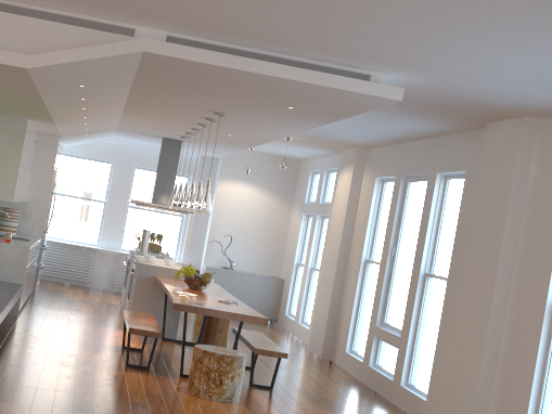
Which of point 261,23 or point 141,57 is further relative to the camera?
point 141,57

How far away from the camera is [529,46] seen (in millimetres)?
5267

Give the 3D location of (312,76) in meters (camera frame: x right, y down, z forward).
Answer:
(0.25, -0.89, 6.57)

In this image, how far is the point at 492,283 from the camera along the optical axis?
25.2 feet

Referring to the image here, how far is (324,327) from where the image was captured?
484 inches

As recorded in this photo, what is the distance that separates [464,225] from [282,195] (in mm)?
7520

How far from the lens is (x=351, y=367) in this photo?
1131 cm

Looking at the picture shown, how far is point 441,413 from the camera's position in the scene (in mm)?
8193

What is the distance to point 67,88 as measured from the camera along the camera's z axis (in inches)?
303

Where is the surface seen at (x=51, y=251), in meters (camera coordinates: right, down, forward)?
(-3.75, 0.75, 15.83)

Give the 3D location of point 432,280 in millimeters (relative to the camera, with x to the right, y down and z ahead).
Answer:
(1508, 711, 9527)

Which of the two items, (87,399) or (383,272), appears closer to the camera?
(87,399)

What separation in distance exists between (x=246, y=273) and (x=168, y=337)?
167 inches

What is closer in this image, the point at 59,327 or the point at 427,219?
the point at 427,219

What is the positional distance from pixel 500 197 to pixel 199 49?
9.36 feet

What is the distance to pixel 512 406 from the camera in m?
7.27

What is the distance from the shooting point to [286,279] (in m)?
15.6

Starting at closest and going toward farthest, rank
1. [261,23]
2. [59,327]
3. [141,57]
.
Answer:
1. [261,23]
2. [141,57]
3. [59,327]

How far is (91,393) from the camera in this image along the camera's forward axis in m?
7.38

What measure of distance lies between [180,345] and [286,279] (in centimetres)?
472

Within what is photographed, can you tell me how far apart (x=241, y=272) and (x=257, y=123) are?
624 centimetres

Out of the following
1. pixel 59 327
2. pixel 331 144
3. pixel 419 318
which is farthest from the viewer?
pixel 331 144

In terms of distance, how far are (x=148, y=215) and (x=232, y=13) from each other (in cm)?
1097
